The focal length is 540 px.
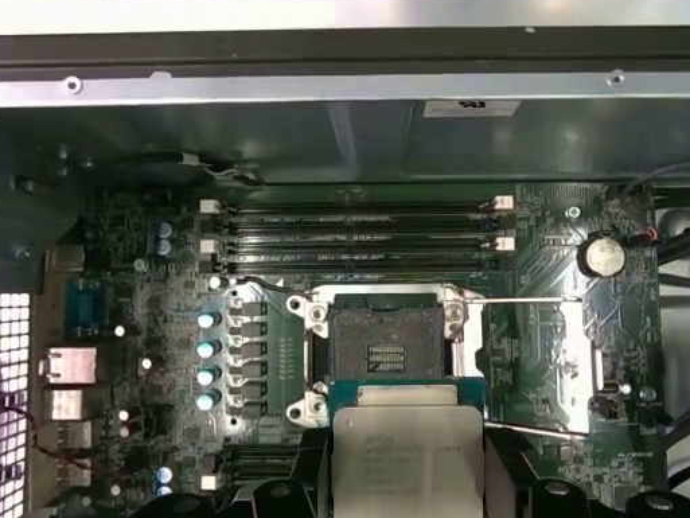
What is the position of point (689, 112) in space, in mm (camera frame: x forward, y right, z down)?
(166, 113, -48)

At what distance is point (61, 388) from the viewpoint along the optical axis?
0.258 metres

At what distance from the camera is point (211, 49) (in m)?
0.135

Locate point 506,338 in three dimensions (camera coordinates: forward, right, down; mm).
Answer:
(272, 83, 41)

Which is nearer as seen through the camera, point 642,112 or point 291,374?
point 642,112

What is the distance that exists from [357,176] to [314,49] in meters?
0.141

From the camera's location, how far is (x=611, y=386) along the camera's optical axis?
0.256 m

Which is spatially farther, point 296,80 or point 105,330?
point 105,330

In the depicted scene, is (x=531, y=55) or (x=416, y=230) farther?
(x=416, y=230)

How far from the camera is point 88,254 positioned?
0.269 m

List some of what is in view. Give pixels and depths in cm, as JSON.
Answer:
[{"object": "cpu cover", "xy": [538, 367], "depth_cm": 27.1}]

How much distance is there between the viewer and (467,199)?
276mm

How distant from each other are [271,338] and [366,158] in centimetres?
10.8

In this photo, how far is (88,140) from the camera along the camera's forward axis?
21.1 cm

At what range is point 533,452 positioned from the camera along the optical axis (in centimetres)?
13.2

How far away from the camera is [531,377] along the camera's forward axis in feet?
0.888

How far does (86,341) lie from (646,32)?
266 mm

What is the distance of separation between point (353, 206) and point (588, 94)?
161mm
